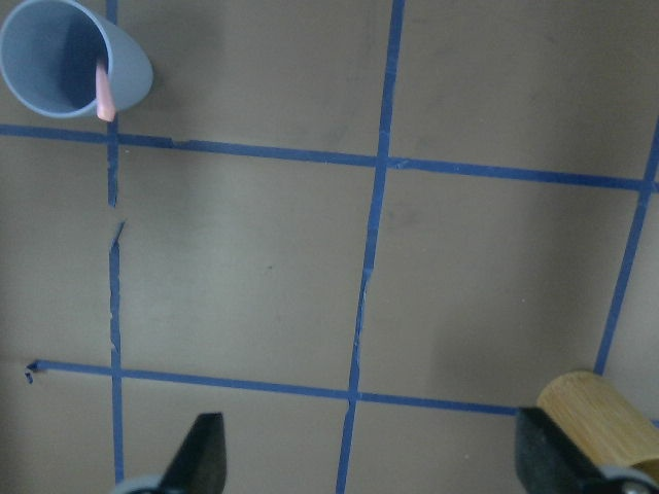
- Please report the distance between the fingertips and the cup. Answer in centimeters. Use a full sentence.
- The cup lies roughly 32.2 cm from the fingertips.
